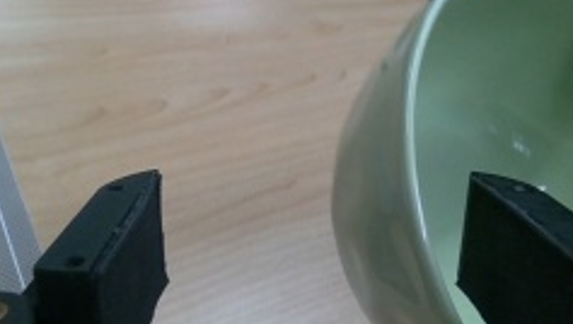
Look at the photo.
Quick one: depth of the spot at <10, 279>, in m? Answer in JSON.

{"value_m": 0.237}

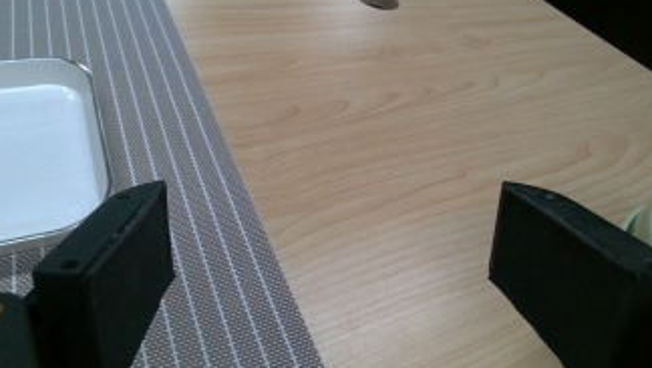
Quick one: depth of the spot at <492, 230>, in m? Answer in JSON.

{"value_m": 0.291}

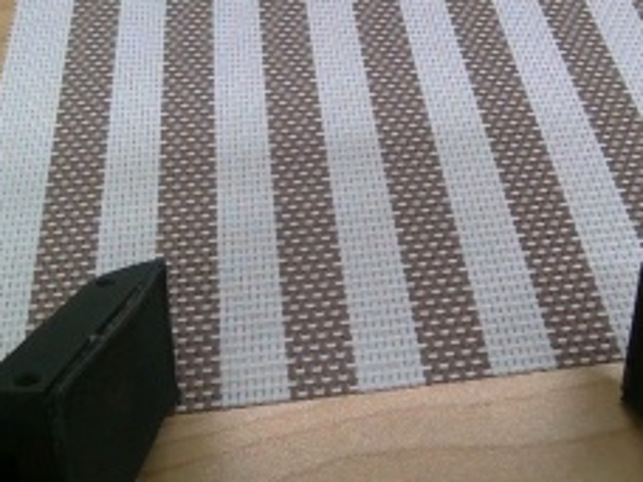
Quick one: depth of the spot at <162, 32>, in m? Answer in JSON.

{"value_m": 0.148}

